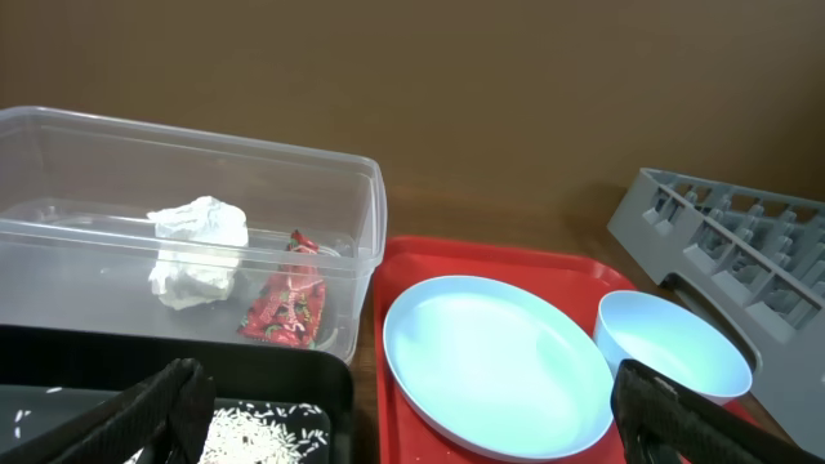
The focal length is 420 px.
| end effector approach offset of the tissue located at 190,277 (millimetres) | 201 |
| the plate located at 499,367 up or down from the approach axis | down |
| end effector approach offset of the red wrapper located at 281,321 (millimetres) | 186 |
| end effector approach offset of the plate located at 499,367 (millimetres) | 187 |
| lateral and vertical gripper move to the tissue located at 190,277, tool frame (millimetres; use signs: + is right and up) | [-172, -99] |
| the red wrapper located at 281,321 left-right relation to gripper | left |
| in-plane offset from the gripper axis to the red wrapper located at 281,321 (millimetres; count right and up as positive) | [-101, -129] |
